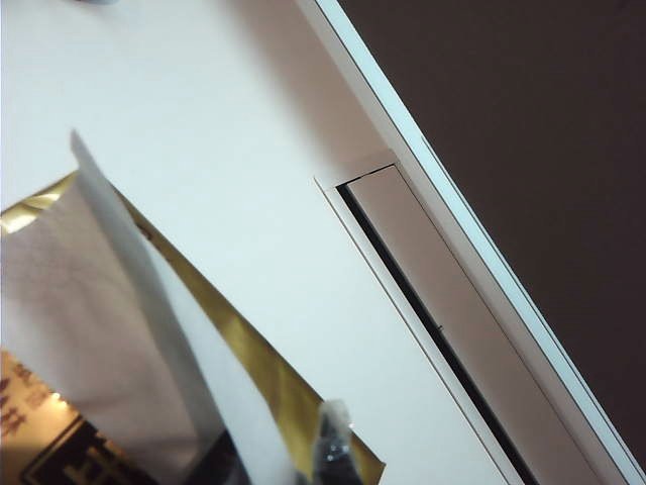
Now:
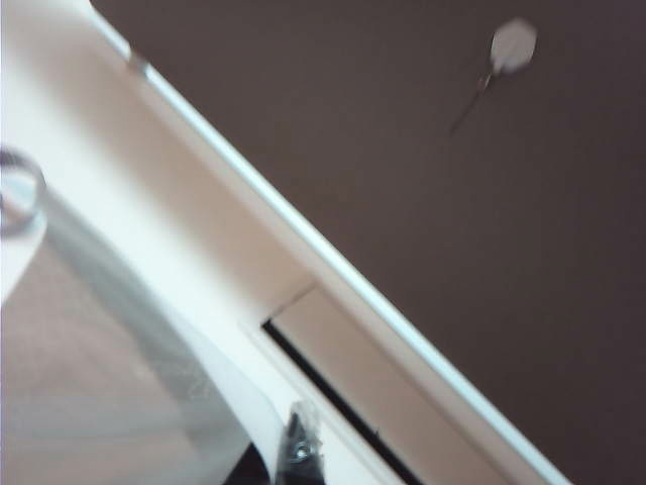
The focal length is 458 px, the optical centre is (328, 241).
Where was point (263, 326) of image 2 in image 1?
[337, 187]
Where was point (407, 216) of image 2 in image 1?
[525, 104]
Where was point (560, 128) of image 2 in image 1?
out of view
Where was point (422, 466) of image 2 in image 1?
[475, 374]
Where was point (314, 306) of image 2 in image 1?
[390, 186]
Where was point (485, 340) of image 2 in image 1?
[570, 264]
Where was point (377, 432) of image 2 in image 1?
[439, 327]
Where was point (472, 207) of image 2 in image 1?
[613, 106]
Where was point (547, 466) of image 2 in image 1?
[589, 407]
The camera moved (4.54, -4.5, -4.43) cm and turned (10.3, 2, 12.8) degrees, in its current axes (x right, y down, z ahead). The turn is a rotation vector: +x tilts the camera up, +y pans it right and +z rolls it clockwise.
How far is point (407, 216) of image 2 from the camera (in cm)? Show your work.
In image 1: (525, 104)
Lens distortion: small
Without the rotation = (525, 104) rotated by (-10.3, -2, -12.8) degrees = (474, 155)
Parallax in x = 474 - 407 = 67 px
Pixels from centre = 474 - 328 = 146 px
Depth = (focal length * move right - pixels from centre * move ahead) / parallax = (458 * 4.54 - 146 * (-4.43)) / 67 = (2079.32 - (-646.78)) / 67 = 2726.1 / 67 = 40.7 cm
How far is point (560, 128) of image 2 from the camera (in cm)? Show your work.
In image 1: out of view, so can't triangulate
Depth by eye: about 33.4 cm
